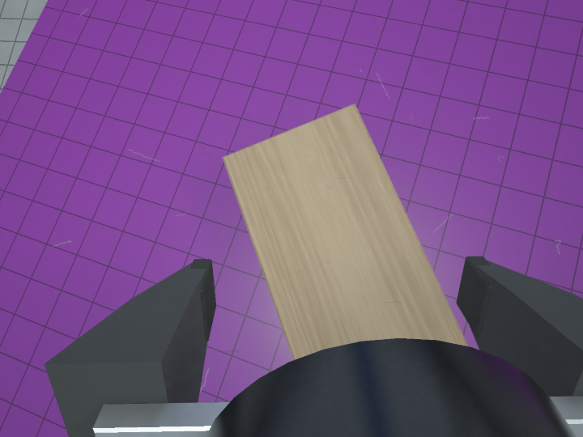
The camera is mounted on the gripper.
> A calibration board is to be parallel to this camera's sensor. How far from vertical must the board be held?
approximately 74°
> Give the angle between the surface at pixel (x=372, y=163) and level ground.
approximately 0°
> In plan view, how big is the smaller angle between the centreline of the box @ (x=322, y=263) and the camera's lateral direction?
approximately 70°
